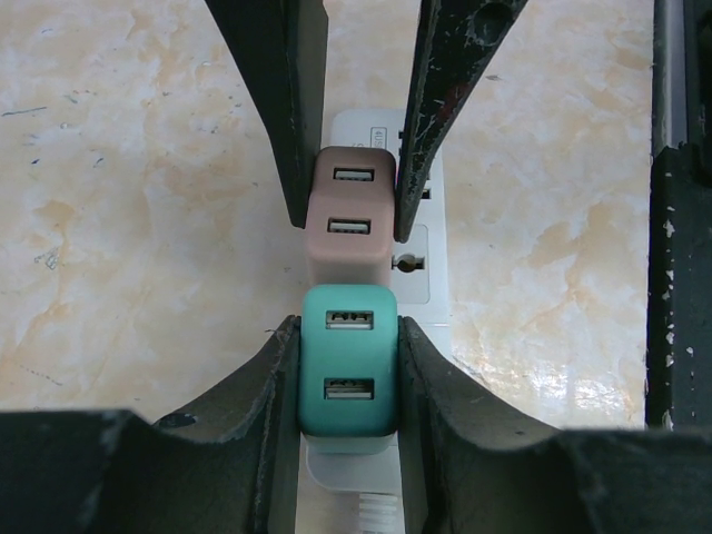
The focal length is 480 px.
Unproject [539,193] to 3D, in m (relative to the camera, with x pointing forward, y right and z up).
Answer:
(0.233, 0.088, 0.036)

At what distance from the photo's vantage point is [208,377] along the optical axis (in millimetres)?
196

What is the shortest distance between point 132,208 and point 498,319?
7.06 inches

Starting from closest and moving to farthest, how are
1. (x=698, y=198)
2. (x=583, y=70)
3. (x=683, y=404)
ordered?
(x=683, y=404), (x=698, y=198), (x=583, y=70)

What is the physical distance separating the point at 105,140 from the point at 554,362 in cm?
24.5

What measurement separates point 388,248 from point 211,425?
78 millimetres

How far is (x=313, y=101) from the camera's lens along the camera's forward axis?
0.454 feet

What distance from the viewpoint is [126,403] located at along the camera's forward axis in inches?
7.55

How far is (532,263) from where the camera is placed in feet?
0.712

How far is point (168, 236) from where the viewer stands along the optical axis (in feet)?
0.739

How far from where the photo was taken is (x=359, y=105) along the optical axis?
0.259 m

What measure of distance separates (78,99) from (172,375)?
0.570ft

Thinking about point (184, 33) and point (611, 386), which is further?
point (184, 33)

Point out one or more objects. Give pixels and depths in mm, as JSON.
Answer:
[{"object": "teal plug", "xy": [347, 379], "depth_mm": 119}]

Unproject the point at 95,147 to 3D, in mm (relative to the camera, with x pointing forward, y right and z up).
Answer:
(249, -137, 63)

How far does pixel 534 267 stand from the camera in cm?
21.6

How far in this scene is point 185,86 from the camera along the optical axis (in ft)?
0.879

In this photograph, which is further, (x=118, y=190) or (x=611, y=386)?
(x=118, y=190)
